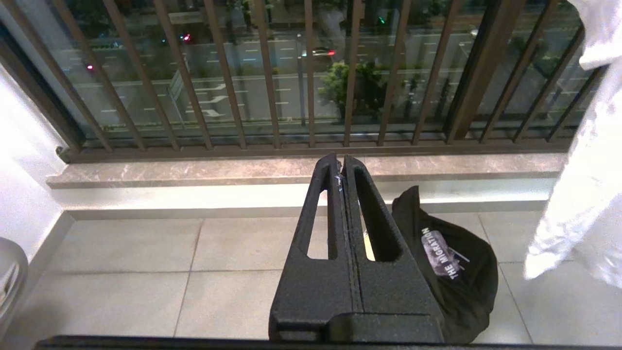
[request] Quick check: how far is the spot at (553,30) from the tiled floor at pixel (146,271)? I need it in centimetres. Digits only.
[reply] 155.7
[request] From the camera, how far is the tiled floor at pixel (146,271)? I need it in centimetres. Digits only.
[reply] 121.0
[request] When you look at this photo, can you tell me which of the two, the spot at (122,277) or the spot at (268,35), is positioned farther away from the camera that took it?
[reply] spot at (122,277)
